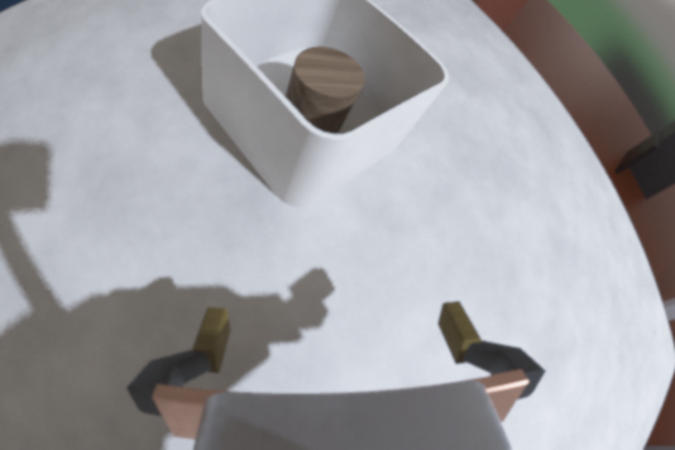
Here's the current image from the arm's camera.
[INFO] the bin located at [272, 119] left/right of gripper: Left
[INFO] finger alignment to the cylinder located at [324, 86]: 2 millimetres left and 84 millimetres up
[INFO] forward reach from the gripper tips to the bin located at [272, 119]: 60 millimetres
